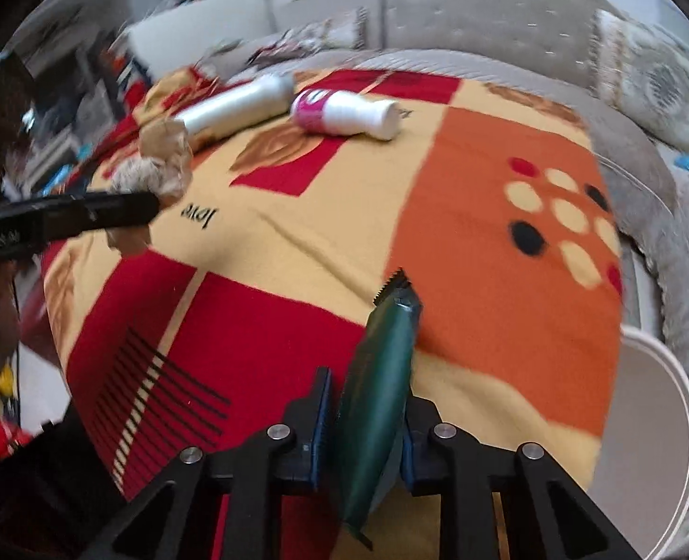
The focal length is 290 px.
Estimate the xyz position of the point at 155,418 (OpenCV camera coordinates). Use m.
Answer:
(-0.112, 0.078, 0.129)

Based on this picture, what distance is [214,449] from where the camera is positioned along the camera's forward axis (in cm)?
11.6

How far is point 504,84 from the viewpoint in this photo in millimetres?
703

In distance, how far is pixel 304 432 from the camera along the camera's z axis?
0.077 m

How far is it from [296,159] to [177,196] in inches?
6.10

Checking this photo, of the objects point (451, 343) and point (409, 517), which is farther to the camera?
point (451, 343)

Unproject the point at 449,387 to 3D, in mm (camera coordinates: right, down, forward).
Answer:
(47, 47, 116)

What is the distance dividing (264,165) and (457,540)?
0.994ft

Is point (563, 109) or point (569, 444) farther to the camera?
point (563, 109)

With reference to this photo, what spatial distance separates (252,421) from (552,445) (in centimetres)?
14.2

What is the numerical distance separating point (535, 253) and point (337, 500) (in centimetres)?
17.0

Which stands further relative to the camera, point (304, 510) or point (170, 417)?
point (170, 417)

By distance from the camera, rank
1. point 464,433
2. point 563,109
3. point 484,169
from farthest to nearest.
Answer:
point 563,109
point 484,169
point 464,433

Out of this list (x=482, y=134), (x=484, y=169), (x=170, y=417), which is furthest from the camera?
(x=482, y=134)

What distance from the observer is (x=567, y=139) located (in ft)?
0.798

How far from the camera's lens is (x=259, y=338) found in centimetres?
15.0

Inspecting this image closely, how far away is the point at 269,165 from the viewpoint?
26.7cm

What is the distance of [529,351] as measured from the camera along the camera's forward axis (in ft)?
0.392

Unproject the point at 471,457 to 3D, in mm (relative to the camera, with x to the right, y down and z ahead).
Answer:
(33, 46, 60)

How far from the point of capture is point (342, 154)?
254 millimetres

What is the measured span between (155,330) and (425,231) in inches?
7.56

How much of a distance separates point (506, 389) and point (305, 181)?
210mm

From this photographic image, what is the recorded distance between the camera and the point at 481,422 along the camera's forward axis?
104 mm
